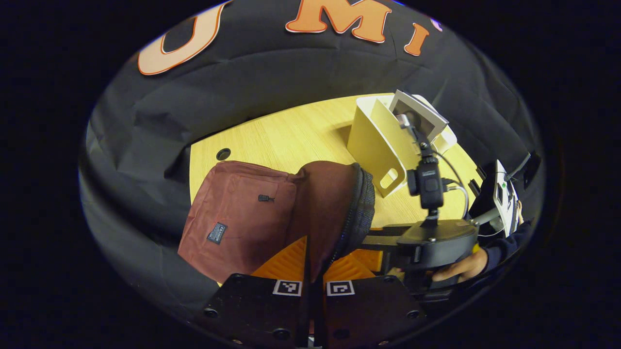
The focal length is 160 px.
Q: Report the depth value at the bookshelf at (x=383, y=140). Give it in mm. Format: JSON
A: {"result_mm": 309}
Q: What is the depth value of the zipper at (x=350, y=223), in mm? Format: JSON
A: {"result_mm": 108}
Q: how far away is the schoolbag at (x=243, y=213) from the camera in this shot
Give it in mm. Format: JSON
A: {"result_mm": 299}
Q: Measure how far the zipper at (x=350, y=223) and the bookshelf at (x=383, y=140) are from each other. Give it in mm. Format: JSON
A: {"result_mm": 275}
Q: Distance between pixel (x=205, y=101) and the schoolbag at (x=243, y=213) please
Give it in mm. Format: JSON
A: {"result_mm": 418}
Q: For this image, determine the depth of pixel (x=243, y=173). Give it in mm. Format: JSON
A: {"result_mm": 334}
